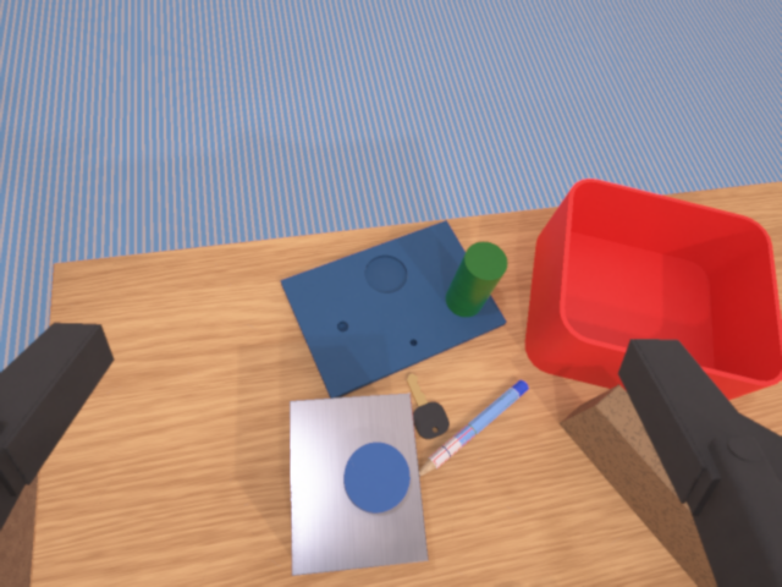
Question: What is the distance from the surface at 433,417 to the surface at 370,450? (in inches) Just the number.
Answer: 3.9

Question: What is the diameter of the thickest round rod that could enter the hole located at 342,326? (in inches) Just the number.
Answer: 0.3

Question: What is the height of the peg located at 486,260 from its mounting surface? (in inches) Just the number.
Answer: 2.5

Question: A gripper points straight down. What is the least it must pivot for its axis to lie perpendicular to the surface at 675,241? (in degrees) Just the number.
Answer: 90

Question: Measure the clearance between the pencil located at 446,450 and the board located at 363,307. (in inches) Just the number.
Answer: 1.7

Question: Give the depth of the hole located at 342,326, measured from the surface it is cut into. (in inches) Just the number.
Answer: 0.2

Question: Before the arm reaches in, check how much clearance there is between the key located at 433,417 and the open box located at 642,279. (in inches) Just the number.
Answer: 3.1

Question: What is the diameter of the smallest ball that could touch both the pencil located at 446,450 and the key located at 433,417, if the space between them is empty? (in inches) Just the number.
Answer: 0.2

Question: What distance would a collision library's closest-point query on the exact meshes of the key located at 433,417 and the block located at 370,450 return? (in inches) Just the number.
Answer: 0.4

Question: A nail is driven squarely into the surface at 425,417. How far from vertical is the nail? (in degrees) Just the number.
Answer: 0

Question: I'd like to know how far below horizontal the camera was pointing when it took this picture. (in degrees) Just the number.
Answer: 64

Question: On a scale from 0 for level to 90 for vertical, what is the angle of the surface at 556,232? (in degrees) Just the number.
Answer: 90

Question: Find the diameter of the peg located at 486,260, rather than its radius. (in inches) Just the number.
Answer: 1.1

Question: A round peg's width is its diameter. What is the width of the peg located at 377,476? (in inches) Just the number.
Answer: 1.3

